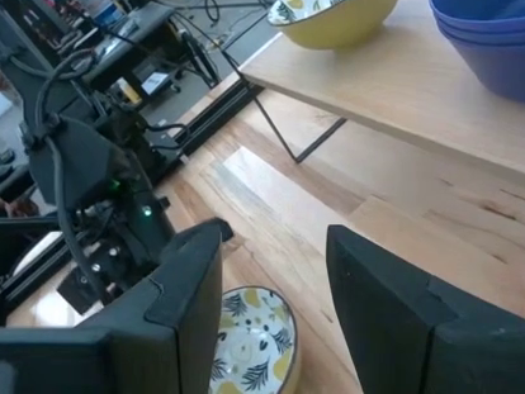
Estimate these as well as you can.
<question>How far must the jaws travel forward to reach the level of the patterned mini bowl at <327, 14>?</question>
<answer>24.0cm</answer>
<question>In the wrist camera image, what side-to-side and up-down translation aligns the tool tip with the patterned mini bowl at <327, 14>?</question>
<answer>Right: 6.0cm, then up: 5.5cm</answer>
